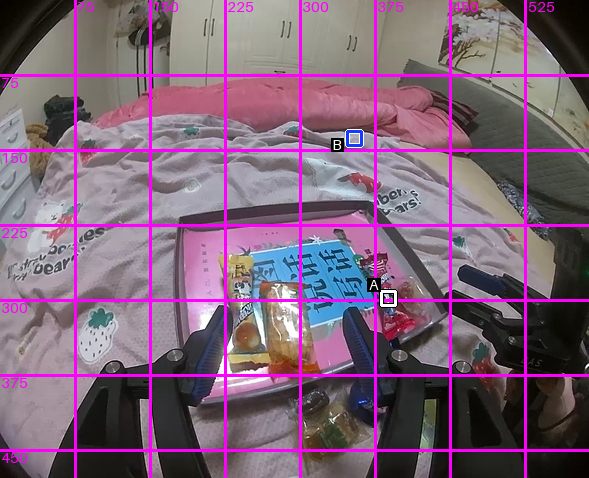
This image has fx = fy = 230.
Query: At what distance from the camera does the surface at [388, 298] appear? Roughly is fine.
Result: 24 cm
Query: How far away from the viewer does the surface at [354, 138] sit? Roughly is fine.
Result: 55 cm
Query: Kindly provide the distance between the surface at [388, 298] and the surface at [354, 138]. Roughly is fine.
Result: 49 cm
